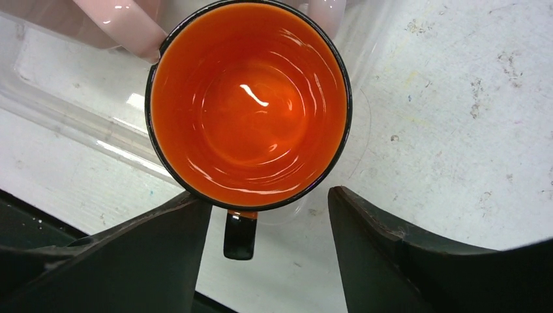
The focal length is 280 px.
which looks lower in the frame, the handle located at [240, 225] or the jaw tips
the handle located at [240, 225]
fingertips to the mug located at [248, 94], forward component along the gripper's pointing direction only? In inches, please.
1.5
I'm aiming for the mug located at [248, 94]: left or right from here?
left
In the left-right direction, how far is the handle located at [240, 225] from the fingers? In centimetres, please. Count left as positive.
+1.4
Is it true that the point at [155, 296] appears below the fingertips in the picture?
yes
